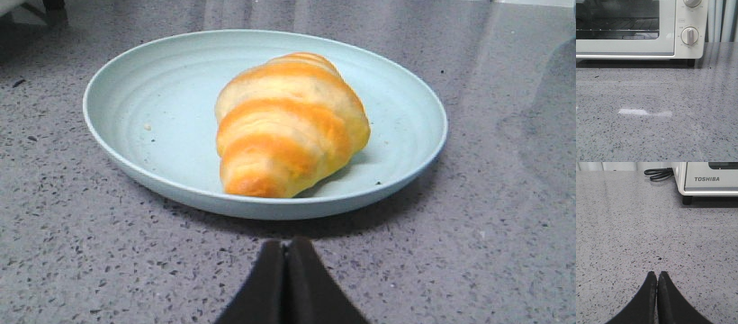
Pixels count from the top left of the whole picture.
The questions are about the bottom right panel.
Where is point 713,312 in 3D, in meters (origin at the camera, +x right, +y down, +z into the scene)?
(0.049, 0.061, 0.150)

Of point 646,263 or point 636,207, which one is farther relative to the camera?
point 636,207

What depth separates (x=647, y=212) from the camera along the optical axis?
30.6 centimetres

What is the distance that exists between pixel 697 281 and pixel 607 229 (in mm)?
159

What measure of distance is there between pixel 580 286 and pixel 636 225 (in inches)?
5.05

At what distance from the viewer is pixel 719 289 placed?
16.8 cm

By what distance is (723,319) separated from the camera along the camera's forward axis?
0.474ft

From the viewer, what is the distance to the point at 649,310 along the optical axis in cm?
6.8

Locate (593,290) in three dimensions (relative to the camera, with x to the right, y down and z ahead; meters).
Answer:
(-0.063, 0.048, 0.170)

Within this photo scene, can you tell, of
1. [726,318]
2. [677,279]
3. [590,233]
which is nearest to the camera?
[726,318]

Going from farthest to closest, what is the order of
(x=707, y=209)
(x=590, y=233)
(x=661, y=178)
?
1. (x=661, y=178)
2. (x=707, y=209)
3. (x=590, y=233)

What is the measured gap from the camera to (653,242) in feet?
0.76

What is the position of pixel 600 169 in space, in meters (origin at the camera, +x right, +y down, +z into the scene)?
(-0.196, -0.252, 0.563)

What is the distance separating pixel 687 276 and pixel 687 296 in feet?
0.08

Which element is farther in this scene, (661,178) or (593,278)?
(661,178)

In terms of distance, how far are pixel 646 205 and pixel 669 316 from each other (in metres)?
0.29

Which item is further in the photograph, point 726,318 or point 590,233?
point 590,233

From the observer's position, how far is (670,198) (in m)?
0.36

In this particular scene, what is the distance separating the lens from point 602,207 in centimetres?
32.8

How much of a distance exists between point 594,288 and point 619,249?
6.3 centimetres

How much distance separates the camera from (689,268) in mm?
191

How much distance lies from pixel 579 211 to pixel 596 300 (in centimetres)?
20.9

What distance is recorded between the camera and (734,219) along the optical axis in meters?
0.28
